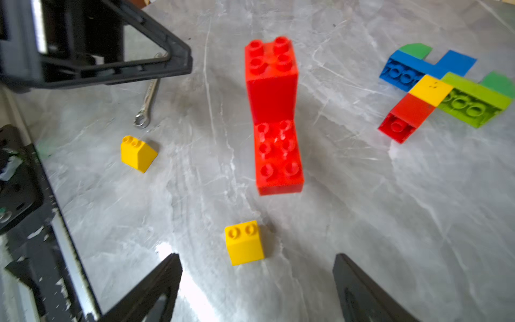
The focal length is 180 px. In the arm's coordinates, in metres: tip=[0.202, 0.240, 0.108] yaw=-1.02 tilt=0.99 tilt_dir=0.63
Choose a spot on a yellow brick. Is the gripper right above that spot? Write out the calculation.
Yellow brick: pixel (244, 245)
Where the gripper would land: (269, 267)
Error right in the image ~ -0.021 m
Error up in the image ~ 0.017 m
Image right, in the arm's axes = (cos(yaw), sin(yaw)) = (cos(-1.02), sin(-1.02)) = (0.523, -0.852)
Image up, in the arm's axes = (-sin(yaw), cos(yaw)) = (0.852, 0.523)
Move = error right * image right + error up * image up = -0.021 * (0.523, -0.852) + 0.017 * (0.852, 0.523) = (0.004, 0.027) m
New position = tip + move = (0.202, 0.240) + (0.004, 0.027) = (0.206, 0.267) m
Length of the move = sqrt(0.004**2 + 0.027**2) = 0.027 m
Lined up (within 0.02 m)? 0.027 >= 0.02, so no
